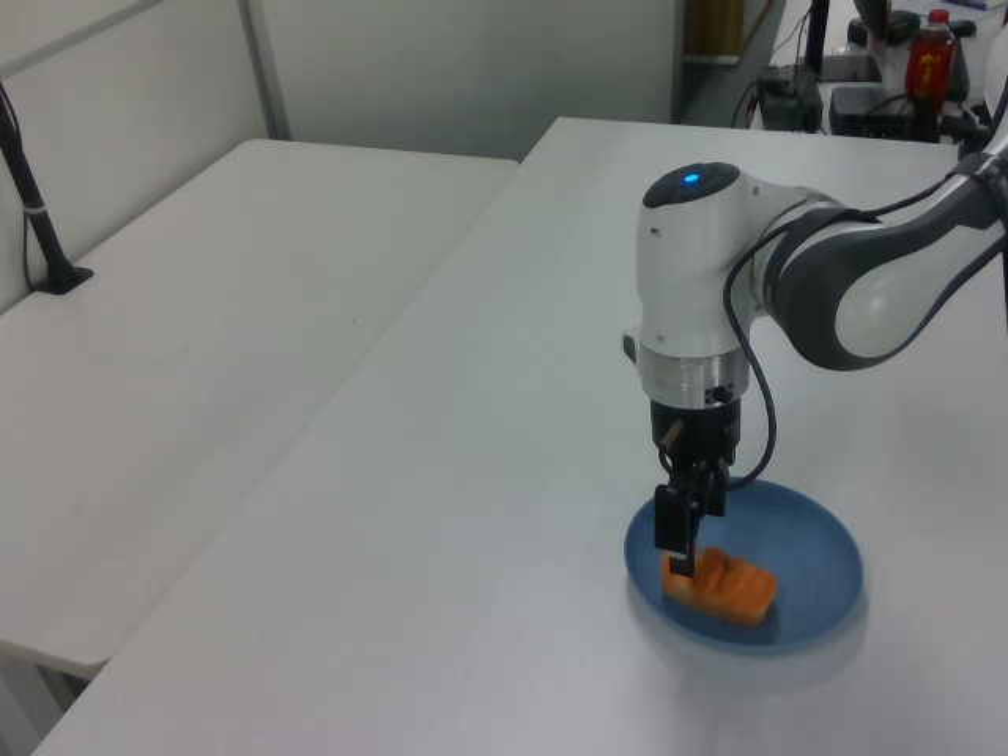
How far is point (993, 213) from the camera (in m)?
0.64
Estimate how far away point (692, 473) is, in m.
0.80
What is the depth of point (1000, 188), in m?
0.64
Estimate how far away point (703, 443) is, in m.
0.78
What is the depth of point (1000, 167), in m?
0.64
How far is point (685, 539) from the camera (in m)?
0.80
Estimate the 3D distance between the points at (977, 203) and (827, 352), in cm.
13.6
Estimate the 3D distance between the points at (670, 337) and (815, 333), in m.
0.12
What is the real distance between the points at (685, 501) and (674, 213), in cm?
23.7
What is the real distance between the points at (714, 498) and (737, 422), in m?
0.13
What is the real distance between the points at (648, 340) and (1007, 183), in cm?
27.0
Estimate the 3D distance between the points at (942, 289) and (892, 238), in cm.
5.3
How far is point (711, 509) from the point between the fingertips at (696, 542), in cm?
4.4
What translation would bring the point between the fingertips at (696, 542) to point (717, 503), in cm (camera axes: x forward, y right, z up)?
2.2, 2.4, 3.3
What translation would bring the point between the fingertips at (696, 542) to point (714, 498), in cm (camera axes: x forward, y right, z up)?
2.1, 2.1, 3.8
